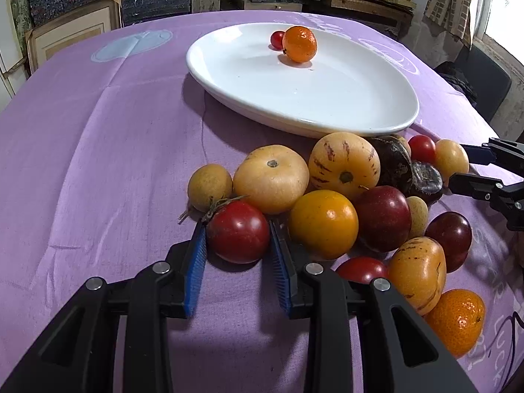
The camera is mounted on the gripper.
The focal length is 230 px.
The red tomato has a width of 3.2 centimetres.
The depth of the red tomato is 10.4 centimetres.
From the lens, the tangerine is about 23.5 centimetres away.
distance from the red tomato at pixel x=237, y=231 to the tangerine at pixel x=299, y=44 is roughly 23.1 centimetres
